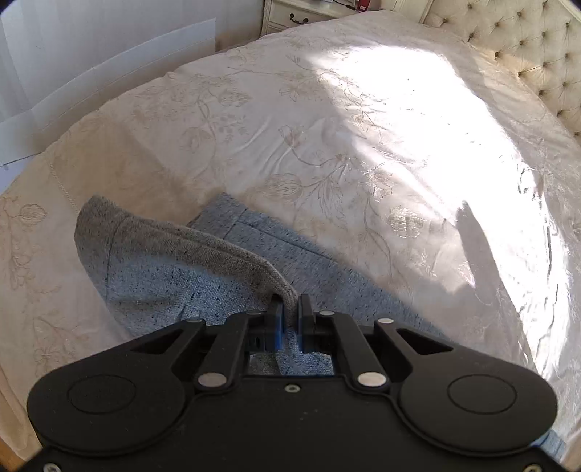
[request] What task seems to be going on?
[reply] folding or spreading a blue-grey cloth
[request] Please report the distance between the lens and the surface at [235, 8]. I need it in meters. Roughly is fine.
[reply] 1.03 m
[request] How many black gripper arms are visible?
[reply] There are two black gripper arms.
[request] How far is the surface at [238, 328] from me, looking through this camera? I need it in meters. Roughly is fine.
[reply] 0.09 m
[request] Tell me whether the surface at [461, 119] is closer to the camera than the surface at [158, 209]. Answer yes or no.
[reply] no
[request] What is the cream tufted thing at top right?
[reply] a padded headboard
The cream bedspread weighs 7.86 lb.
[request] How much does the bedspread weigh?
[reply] 7.86 lb
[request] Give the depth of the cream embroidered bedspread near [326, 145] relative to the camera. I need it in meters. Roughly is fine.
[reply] 0.39 m
